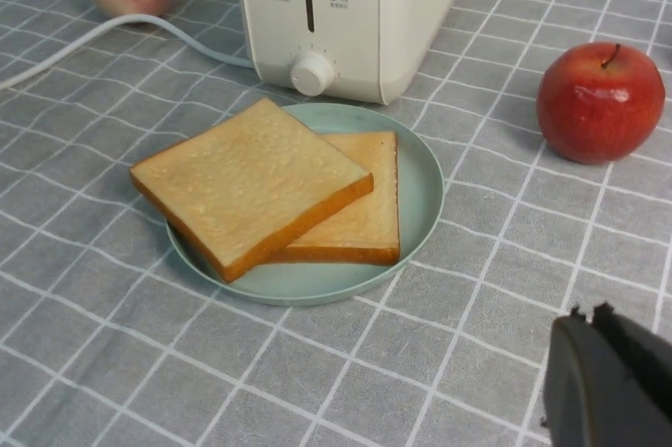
Operator: After flipping this image so left swaps with right, is the red apple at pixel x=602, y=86 on the right or left?
Robot: Left.
Operator: The red apple should sit in the middle of the final image. Adding canvas is not allowed, only trimming: which side, left or right?
Robot: Left.
